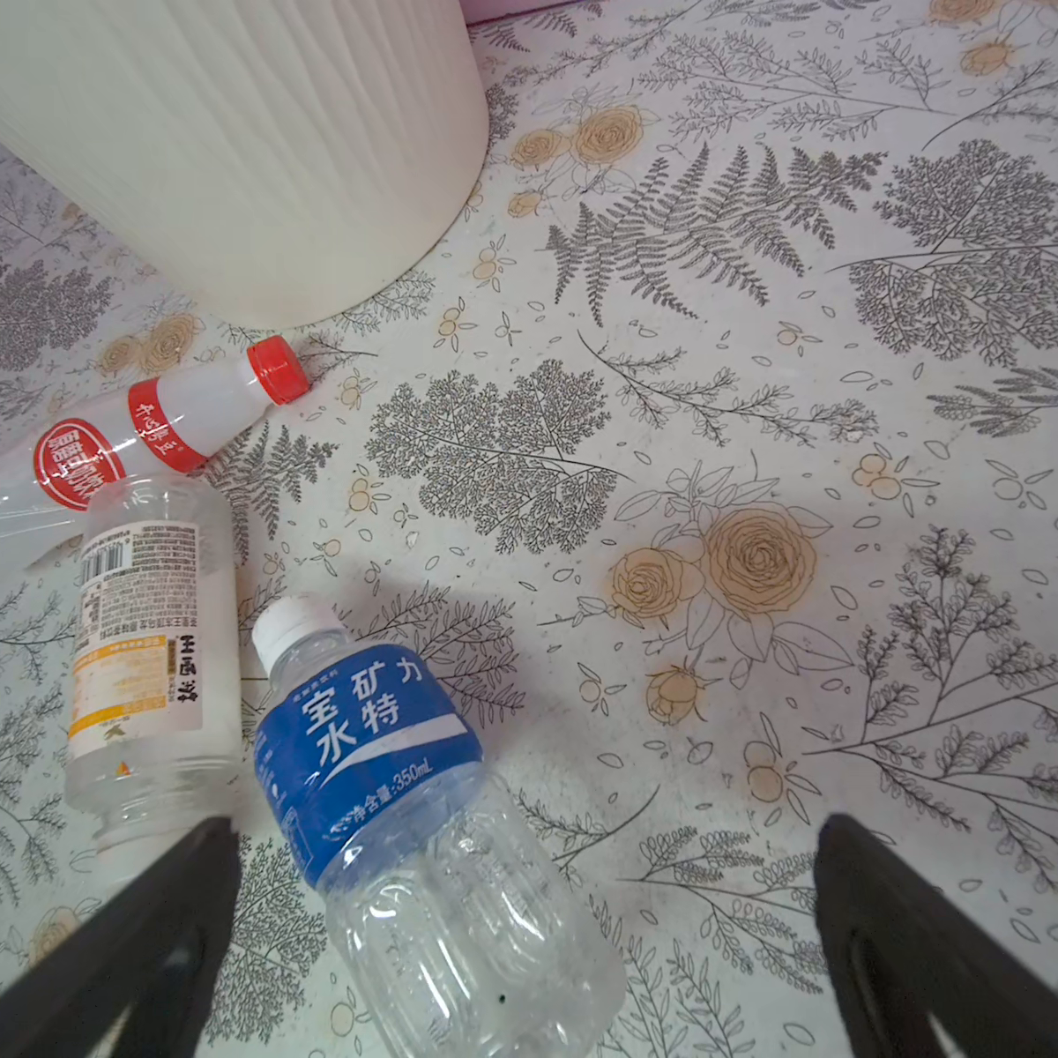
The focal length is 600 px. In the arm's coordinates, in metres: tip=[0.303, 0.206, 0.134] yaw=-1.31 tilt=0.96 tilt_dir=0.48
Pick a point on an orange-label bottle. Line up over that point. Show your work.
Orange-label bottle: pixel (138, 642)
Where the gripper would land: (629, 840)
Gap right in the picture ≈ -0.170 m
Gap up in the picture ≈ 0.064 m
Picture right, in the arm's axes = (cos(yaw), sin(yaw)) = (cos(-1.31), sin(-1.31)) = (0.258, -0.966)
Picture up, in the arm's axes = (-sin(yaw), cos(yaw)) = (0.966, 0.258)
Move = gap right × picture right + gap up × picture up = -0.170 × (0.258, -0.966) + 0.064 × (0.966, 0.258) = (0.018, 0.181) m
Target = tip + move = (0.303, 0.206) + (0.018, 0.181) = (0.321, 0.387) m
Distance to move = √(0.018² + 0.181²) = 0.182 m
Lined up before the move (within 0.02 m)? 0.182 ≥ 0.02, so no
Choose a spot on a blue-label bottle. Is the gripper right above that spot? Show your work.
Blue-label bottle: pixel (368, 733)
Where the gripper would land: (629, 840)
Gap right in the picture ≈ -0.068 m
Gap up in the picture ≈ 0.028 m
Picture right, in the arm's axes = (cos(yaw), sin(yaw)) = (cos(-1.31), sin(-1.31)) = (0.258, -0.966)
Picture up, in the arm's axes = (-sin(yaw), cos(yaw)) = (0.966, 0.258)
Move = gap right × picture right + gap up × picture up = -0.068 × (0.258, -0.966) + 0.028 × (0.966, 0.258) = (0.010, 0.073) m
Target = tip + move = (0.303, 0.206) + (0.010, 0.073) = (0.313, 0.279) m
Distance to move = √(0.010² + 0.073²) = 0.074 m
Lined up (within 0.02 m)? 0.074 ≥ 0.02, so no
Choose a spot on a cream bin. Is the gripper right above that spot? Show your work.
Cream bin: pixel (203, 137)
Where the gripper would land: (629, 840)
Gap right in the picture ≈ -0.134 m
Gap up in the picture ≈ 0.238 m
Picture right, in the arm's axes = (cos(yaw), sin(yaw)) = (cos(-1.31), sin(-1.31)) = (0.258, -0.966)
Picture up, in the arm's axes = (-sin(yaw), cos(yaw)) = (0.966, 0.258)
Move = gap right × picture right + gap up × picture up = -0.134 × (0.258, -0.966) + 0.238 × (0.966, 0.258) = (0.195, 0.191) m
Target = tip + move = (0.303, 0.206) + (0.195, 0.191) = (0.498, 0.397) m
Distance to move = √(0.195² + 0.191²) = 0.273 m
Lined up (within 0.02 m)? 0.273 ≥ 0.02, so no
